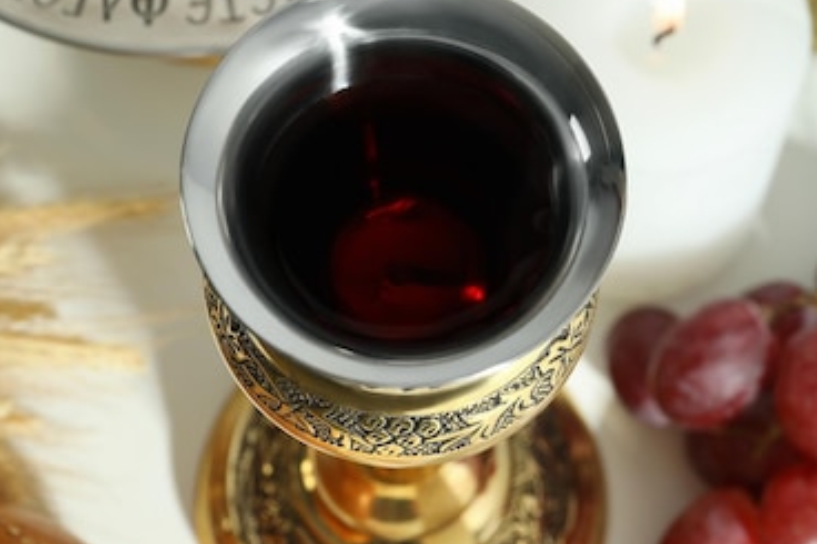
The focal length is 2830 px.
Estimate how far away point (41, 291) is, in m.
0.585
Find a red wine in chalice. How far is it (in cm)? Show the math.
Pixel: (400, 198)
Endpoints: (227, 207), (565, 189)
Size in pixels = √((565 - 227)² + (207 - 189)²) = 338 px
Actual size ≈ 6.0 cm
Depth = focal length × actual size / size in pixels = 2830 × 6.0 / 338 = 50.2 cm
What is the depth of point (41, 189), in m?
0.617
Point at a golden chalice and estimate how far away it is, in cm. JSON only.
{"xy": [402, 336], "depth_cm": 48.3}
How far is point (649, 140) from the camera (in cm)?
55.8
